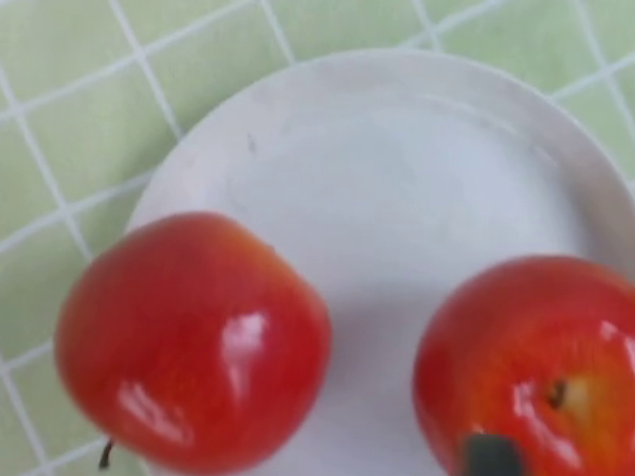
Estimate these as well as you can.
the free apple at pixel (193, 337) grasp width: 75mm.
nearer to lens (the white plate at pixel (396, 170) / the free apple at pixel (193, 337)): The free apple.
